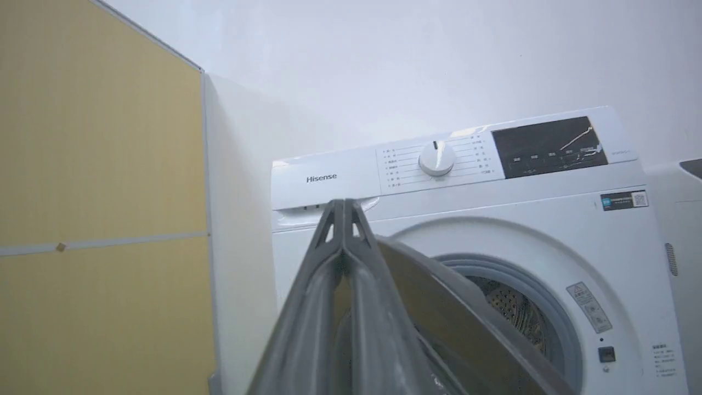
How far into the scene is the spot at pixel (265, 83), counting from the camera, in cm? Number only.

99.1

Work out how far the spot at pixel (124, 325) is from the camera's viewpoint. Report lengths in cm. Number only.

69.5

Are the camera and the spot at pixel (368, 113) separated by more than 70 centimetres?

yes

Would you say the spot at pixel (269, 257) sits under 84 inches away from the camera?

yes

